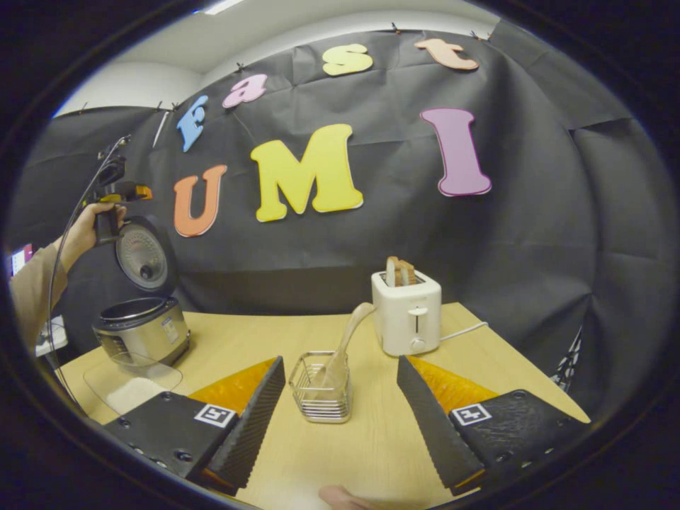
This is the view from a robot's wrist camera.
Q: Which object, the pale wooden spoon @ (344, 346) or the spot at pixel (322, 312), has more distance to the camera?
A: The spot at pixel (322, 312)
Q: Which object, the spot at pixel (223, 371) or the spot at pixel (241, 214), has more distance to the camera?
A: The spot at pixel (241, 214)
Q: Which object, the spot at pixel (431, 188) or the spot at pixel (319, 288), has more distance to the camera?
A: The spot at pixel (319, 288)
